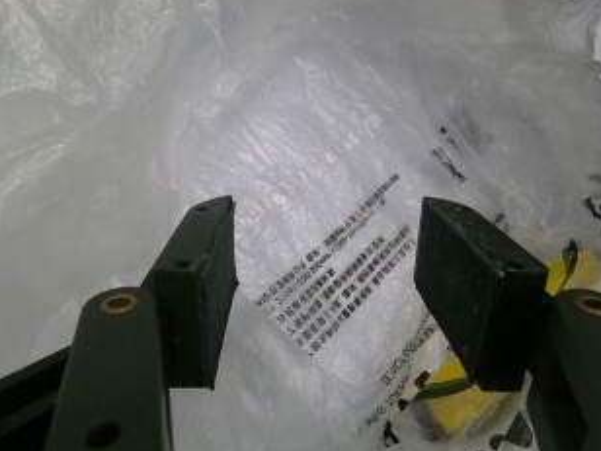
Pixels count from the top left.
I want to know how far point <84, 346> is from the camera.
5.8 centimeters

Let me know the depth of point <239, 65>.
20.3 centimeters

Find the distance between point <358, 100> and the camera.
22.4 centimeters

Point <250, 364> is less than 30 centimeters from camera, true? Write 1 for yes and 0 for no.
1

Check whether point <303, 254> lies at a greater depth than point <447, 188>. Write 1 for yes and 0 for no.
0

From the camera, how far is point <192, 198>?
16.6 centimeters

